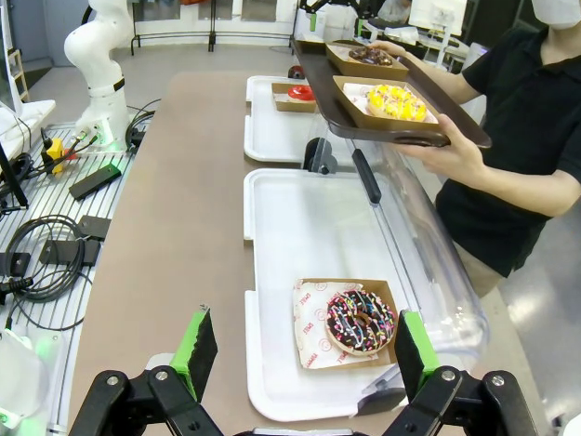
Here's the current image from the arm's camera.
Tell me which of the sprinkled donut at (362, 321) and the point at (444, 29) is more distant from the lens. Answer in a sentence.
Comparing how far the sprinkled donut at (362, 321) and the point at (444, 29) are from the camera, the farther is the point at (444, 29).
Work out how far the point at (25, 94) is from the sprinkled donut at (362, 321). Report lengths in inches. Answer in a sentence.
The direct distance between the point at (25, 94) and the sprinkled donut at (362, 321) works out to 147.6 in.
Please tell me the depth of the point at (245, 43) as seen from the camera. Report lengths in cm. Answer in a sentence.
The estimated depth of the point at (245, 43) from the camera is 401.1 cm.
